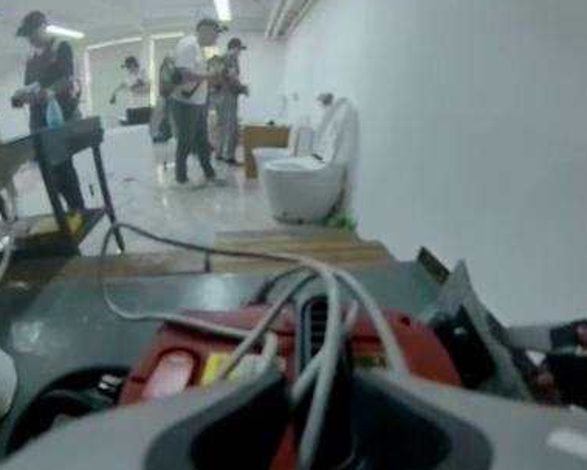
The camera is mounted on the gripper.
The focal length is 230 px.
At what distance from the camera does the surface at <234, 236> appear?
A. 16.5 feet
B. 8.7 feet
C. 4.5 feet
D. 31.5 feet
C
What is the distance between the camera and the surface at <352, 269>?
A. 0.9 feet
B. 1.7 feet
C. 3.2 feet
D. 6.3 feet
C
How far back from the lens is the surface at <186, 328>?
0.6 feet
